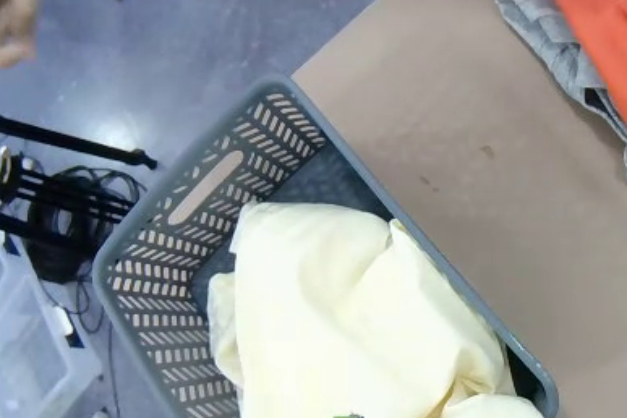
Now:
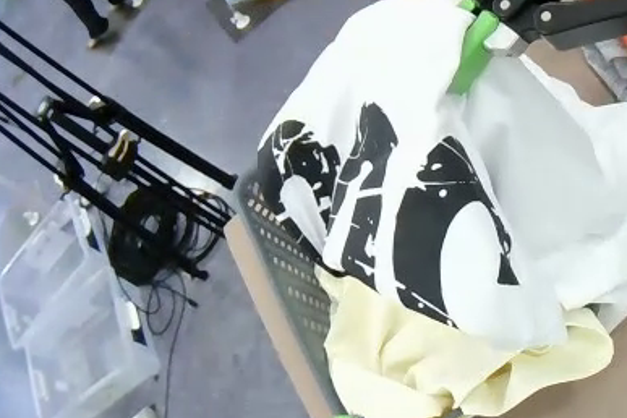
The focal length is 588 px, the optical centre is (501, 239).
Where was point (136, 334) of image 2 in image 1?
[71, 339]
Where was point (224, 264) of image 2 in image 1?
hidden
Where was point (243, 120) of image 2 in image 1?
[139, 85]
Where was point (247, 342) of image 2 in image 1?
hidden
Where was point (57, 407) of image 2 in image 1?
out of view
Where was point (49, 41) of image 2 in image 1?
out of view
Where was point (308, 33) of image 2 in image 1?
out of view
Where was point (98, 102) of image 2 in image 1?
out of view
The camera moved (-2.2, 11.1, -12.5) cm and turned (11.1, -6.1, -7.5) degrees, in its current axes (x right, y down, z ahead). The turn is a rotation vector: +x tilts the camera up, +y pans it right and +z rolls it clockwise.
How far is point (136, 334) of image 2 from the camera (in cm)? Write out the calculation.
Same point in image 1: (71, 339)
Lens distortion: too large to triangulate
Depth ≈ 154.8 cm
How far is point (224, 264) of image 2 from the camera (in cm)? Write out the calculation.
Same point in image 1: hidden, so can't triangulate
Depth ≈ 166.6 cm
